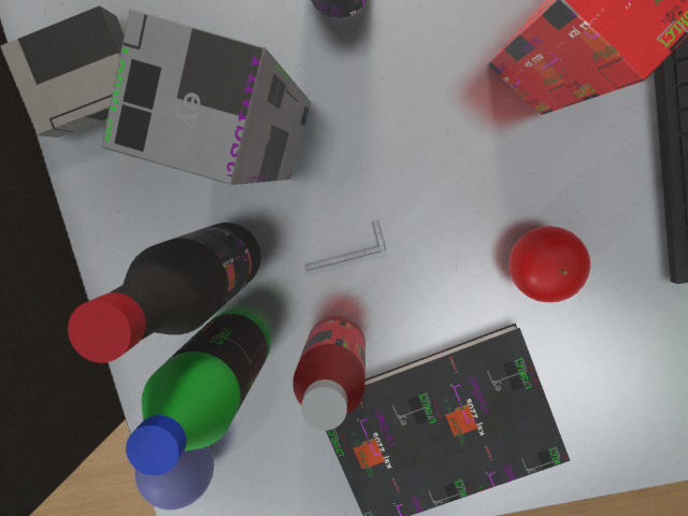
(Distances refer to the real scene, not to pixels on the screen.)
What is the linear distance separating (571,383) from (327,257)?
0.802ft

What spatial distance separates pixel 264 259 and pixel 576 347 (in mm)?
286

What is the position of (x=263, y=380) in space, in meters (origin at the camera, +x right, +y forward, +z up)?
(-0.073, 0.498, -0.112)

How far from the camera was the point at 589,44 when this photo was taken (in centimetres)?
29.2

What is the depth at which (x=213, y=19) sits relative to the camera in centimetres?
45.1

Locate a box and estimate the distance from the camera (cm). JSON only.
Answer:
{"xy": [67, 71], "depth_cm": 43.3}

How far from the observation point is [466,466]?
0.486 m

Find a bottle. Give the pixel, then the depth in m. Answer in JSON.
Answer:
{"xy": [167, 290], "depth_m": 0.303}

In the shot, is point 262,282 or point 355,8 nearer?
point 355,8

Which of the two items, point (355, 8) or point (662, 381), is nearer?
point (355, 8)

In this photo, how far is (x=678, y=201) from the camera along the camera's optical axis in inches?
17.42

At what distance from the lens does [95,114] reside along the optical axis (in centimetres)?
44.1

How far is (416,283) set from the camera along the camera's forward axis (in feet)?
1.567

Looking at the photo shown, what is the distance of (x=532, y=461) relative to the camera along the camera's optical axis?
482mm

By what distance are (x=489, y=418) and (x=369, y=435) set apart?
0.351 feet

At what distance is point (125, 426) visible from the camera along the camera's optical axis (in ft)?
4.117

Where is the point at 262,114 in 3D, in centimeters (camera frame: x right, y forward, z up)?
(-4.3, 29.2, 7.7)

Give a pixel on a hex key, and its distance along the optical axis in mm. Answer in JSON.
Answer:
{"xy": [354, 254], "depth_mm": 470}

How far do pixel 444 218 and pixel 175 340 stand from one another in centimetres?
26.5

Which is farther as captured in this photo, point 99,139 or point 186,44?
point 99,139
